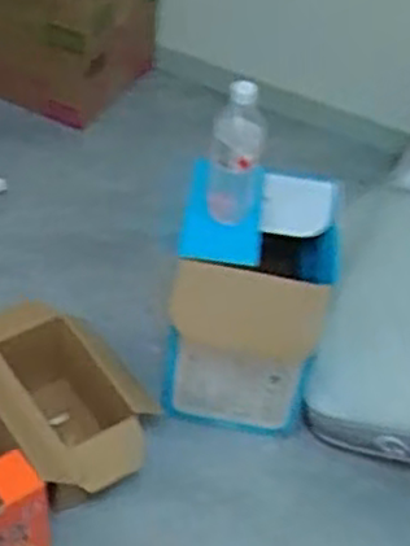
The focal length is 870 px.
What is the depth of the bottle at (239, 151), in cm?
127.7
